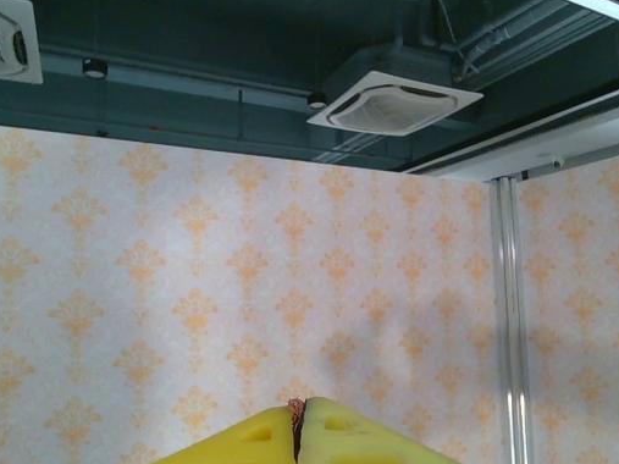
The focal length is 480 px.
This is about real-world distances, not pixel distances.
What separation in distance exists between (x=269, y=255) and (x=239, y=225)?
60 millimetres

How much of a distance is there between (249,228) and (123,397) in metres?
0.27

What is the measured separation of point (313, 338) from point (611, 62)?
125.28 inches

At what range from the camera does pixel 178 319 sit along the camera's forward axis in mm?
609

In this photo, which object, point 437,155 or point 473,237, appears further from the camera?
point 437,155

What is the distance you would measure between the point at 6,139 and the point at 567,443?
0.91m

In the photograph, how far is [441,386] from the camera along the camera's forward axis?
0.79 metres

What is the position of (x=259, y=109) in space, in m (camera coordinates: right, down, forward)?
(-0.390, -0.951, 3.761)

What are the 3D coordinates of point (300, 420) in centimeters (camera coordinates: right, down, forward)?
(-0.1, 3.2, 8.0)

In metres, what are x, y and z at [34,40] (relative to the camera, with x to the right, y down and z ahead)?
(-1.394, -0.969, 2.423)

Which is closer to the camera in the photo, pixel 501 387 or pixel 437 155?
pixel 501 387

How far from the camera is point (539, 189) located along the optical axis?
834 millimetres

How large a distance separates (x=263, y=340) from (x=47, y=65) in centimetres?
317.8

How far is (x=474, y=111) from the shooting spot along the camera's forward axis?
3.91 meters

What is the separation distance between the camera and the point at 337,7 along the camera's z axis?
3.21 meters

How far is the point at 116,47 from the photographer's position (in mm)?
3049

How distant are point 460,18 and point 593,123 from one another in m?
1.15

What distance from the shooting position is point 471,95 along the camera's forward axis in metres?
3.38

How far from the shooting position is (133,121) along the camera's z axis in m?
3.35

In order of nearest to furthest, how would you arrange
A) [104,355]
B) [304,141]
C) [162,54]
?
[104,355]
[162,54]
[304,141]

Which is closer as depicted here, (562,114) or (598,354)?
(598,354)

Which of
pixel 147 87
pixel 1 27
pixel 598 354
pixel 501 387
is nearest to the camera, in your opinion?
pixel 598 354

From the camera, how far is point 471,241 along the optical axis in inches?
33.58
